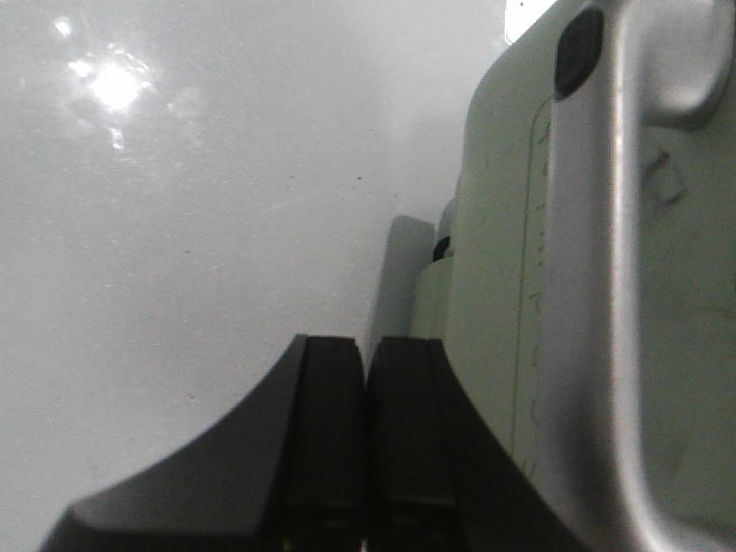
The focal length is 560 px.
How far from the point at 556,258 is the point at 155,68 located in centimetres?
26.3

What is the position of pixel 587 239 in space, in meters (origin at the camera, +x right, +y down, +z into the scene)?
(0.047, -0.002, 0.123)

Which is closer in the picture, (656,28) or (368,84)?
(656,28)

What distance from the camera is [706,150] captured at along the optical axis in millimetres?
137

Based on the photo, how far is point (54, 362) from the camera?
0.260 meters

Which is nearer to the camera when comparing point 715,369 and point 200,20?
point 715,369

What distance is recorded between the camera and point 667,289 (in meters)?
0.138

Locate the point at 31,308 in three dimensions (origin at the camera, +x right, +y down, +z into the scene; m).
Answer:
(-0.154, 0.027, 0.260)

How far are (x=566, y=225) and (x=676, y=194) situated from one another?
1.35 inches

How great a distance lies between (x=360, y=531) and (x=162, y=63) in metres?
0.302

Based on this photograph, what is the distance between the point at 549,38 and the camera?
0.218 metres

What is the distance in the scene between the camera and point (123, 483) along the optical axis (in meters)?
0.068

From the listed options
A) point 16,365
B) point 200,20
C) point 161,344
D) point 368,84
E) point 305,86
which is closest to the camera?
point 16,365

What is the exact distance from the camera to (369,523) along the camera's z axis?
0.078 m

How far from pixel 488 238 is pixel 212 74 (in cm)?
19.6

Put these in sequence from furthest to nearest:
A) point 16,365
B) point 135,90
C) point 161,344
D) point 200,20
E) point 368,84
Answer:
1. point 368,84
2. point 200,20
3. point 135,90
4. point 161,344
5. point 16,365

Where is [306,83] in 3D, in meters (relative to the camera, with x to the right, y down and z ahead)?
(-0.039, -0.105, 0.356)

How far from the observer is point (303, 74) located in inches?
14.02

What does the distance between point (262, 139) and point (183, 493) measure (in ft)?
0.939

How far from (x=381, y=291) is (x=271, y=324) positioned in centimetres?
7.3

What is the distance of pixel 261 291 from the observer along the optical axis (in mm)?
313

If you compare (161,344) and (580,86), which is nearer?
(580,86)

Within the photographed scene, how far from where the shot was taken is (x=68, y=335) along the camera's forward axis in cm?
26.5
